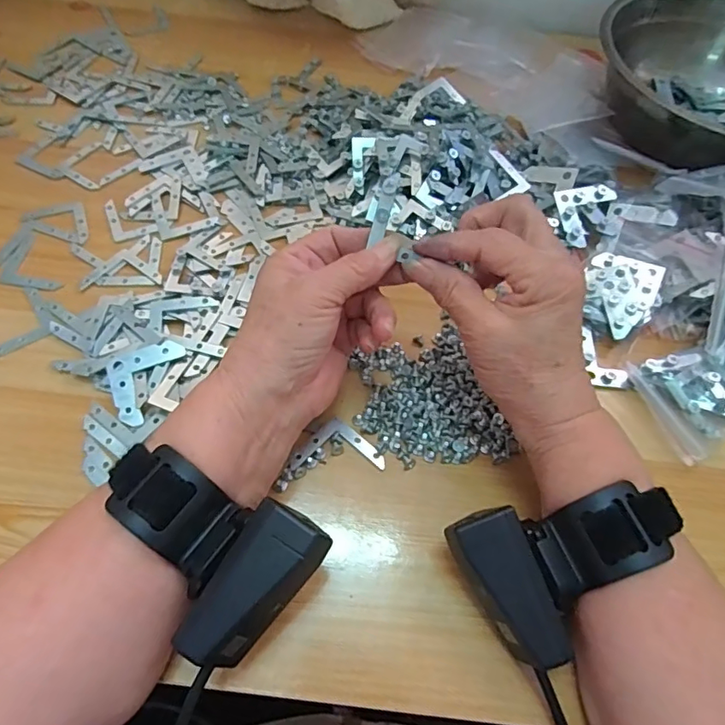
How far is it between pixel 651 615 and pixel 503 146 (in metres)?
0.349

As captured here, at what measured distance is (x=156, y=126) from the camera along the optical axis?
1.460 ft

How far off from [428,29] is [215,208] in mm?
319

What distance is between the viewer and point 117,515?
8.56 inches

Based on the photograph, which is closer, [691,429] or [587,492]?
[587,492]

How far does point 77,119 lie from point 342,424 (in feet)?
1.187

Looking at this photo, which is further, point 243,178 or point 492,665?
point 243,178

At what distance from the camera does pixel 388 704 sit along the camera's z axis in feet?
0.803

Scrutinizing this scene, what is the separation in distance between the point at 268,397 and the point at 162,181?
25.1 cm

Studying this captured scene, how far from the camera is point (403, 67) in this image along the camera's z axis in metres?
0.502

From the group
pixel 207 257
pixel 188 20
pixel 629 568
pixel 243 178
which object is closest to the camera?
pixel 629 568

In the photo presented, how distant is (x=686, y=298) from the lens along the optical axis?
0.358m

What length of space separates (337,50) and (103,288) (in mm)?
344

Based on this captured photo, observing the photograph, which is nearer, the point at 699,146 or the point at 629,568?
the point at 629,568

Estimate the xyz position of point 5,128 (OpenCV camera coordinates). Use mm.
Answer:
(-301, -197, 441)

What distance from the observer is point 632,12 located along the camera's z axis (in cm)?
47.1

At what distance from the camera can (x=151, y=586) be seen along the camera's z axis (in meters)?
0.217

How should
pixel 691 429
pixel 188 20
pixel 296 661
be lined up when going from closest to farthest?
1. pixel 296 661
2. pixel 691 429
3. pixel 188 20

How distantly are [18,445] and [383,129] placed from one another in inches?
12.93

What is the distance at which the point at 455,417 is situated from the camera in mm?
315

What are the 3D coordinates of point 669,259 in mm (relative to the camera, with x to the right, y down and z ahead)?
(217, -73, 374)

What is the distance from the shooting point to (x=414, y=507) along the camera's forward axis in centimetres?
29.3

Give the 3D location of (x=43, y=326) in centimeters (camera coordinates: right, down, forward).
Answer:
(-20.5, -2.3, 33.6)
